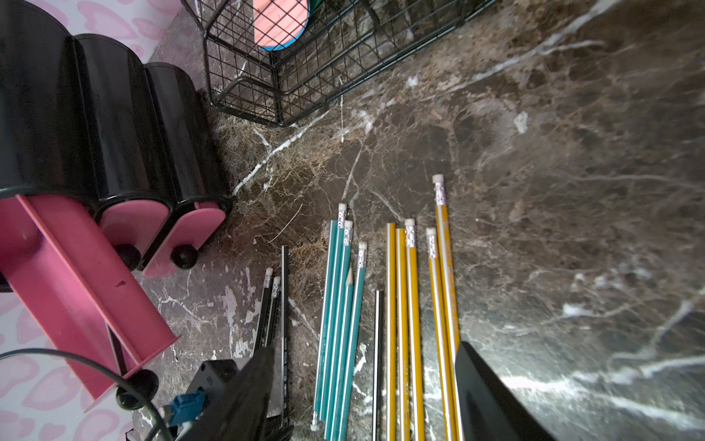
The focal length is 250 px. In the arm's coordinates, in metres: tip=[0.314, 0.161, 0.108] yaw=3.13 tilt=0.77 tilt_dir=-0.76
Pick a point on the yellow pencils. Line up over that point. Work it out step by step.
Yellow pencils: at (404, 305)
Going straight down, the gripper lands at: (434, 305)
Error right in the picture ≈ -0.022 m
Error up in the picture ≈ -0.004 m
Picture right, in the arm's axes = (cos(yaw), sin(yaw)) = (cos(3.13), sin(3.13)) = (-1.000, 0.012)
Picture up, in the arm's axes = (-sin(yaw), cos(yaw)) = (-0.012, -1.000)
Move = error right · picture right + error up · picture up = -0.022 · (-1.000, 0.012) + (-0.004) · (-0.012, -1.000) = (0.022, 0.004) m
Goal = tip + move = (0.314, 0.161) + (0.022, 0.004) = (0.336, 0.165) m
Length of the move = √(0.022² + 0.004²) = 0.022 m
Lined up before moving (within 0.02 m)? 0.022 ≥ 0.02, so no
